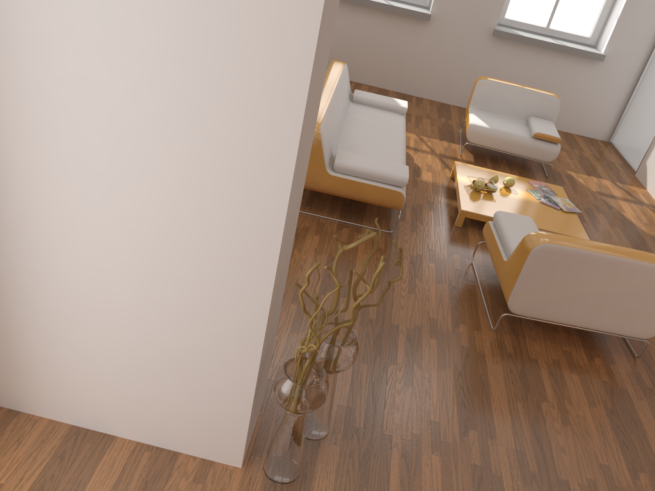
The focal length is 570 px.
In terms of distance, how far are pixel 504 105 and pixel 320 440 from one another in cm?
463

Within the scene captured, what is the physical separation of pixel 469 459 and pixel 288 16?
2.01 meters

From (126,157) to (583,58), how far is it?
664cm

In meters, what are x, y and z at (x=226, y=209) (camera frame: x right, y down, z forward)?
(-0.29, -0.11, 1.66)

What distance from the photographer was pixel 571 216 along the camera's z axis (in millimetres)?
4606

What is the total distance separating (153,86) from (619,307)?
276 centimetres

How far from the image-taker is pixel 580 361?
10.7 feet

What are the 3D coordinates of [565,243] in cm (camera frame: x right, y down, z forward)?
(125, -1, 299)

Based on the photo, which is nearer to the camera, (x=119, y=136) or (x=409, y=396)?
(x=119, y=136)

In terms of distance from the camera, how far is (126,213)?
172 cm

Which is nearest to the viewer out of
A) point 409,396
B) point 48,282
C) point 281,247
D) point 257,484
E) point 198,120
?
point 198,120

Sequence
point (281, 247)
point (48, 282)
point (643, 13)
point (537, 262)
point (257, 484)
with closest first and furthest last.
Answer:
point (281, 247), point (48, 282), point (257, 484), point (537, 262), point (643, 13)

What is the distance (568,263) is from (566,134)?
15.5 feet

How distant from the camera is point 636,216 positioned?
17.4ft

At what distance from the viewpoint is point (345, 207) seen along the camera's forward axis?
14.1 feet

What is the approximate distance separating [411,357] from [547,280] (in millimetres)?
857

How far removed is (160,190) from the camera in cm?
166

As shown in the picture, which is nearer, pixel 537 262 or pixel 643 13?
pixel 537 262

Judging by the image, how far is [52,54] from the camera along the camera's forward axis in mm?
1502

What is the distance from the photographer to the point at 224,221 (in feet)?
5.52

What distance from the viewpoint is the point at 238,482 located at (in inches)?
86.1

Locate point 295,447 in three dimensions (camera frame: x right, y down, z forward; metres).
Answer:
(-0.12, 0.76, 2.13)

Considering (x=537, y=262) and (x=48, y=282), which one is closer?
(x=48, y=282)
